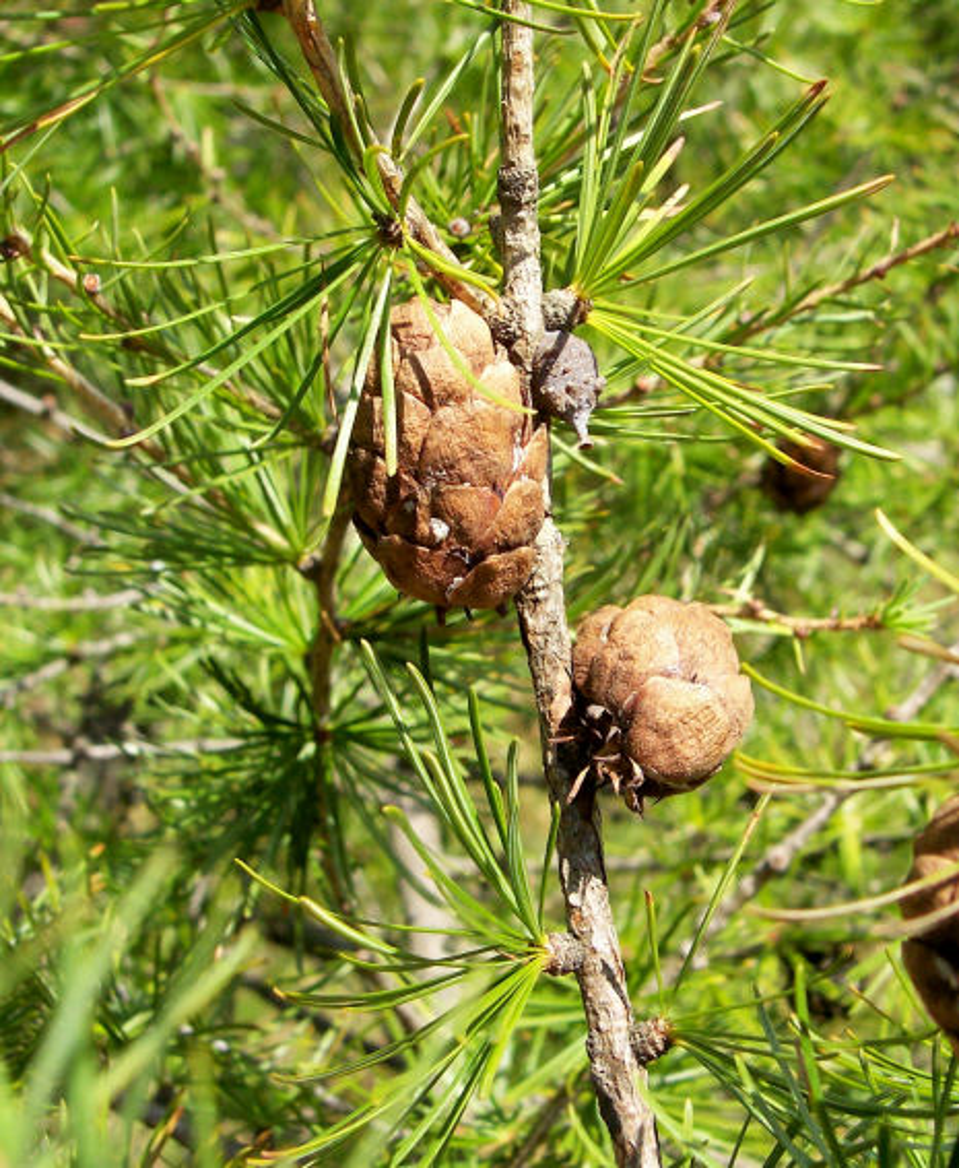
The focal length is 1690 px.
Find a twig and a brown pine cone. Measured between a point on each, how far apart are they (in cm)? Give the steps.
Twig: at (137, 343), depth ≈ 20.1 cm
Brown pine cone: at (448, 465), depth ≈ 16.5 cm
Gap across the image ≈ 4.1 cm
Depth gap = 20.1 - 16.5 = 3.6 cm
Distance = √(gap across the image² + depth gap²) = √(4.1² + 3.6²) = 5.5 cm
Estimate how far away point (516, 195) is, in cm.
17.6
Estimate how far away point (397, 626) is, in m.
0.220
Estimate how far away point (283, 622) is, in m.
0.240
